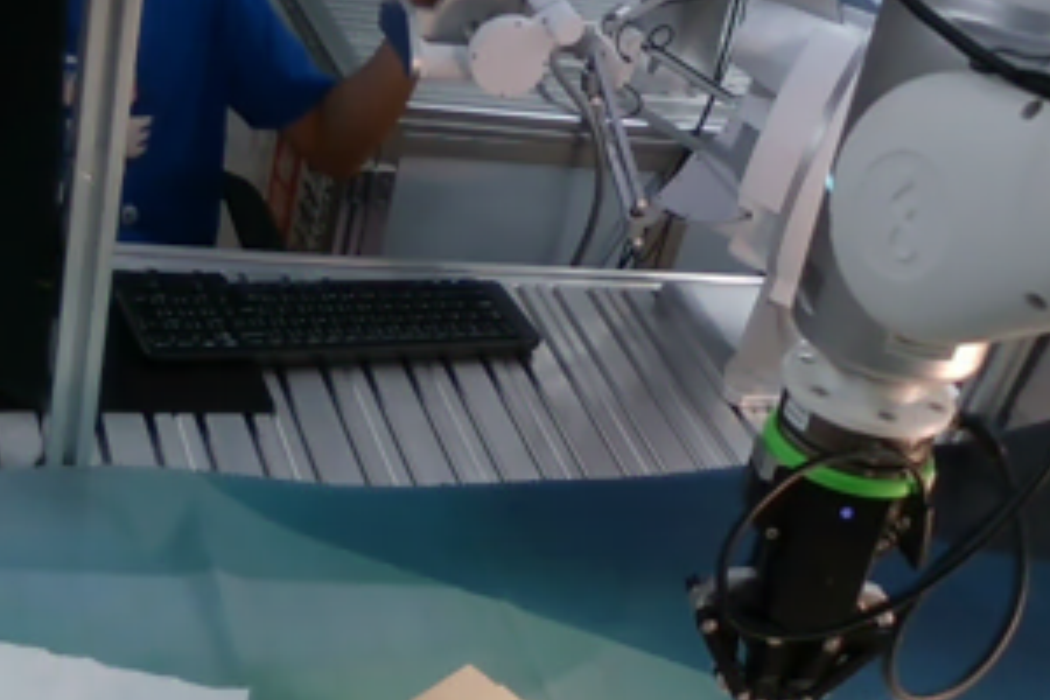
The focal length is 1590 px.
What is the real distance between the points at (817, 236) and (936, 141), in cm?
21.3
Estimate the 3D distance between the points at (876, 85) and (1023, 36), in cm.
9.3
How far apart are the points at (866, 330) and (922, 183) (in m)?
0.192
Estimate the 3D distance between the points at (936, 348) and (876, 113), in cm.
19.5
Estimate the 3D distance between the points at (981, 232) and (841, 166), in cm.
7.1
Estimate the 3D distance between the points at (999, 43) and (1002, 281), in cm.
14.5
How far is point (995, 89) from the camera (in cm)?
54.8
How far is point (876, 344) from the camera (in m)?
0.750
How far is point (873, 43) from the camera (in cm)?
71.8
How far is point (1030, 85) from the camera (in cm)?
54.4
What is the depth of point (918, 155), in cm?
55.9
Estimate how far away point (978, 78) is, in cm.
56.0
